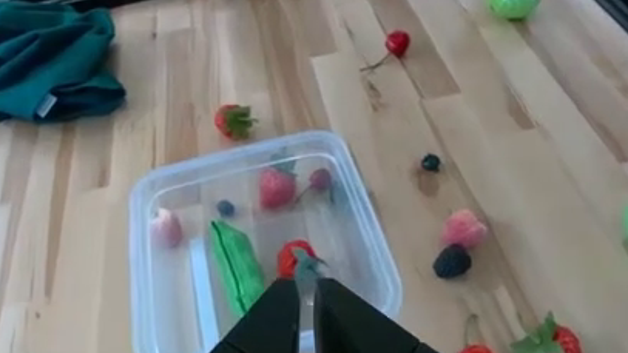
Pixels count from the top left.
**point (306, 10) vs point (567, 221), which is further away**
point (306, 10)

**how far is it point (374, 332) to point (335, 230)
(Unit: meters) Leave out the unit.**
0.349

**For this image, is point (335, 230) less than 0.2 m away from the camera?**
No.

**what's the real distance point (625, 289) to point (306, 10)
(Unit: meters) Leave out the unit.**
0.474

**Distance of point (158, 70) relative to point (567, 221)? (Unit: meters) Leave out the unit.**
0.467

